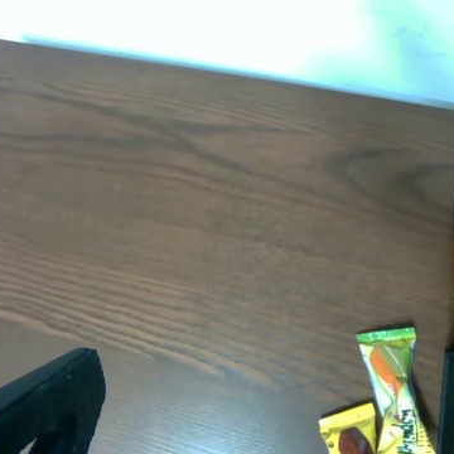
### What lateral offset do the fingertips have to make up to be aligned with the yellow Le-mond packet at (348,426) in meters? Roughly is fine. Reply in plain English.
I'd say 0.06 metres right.

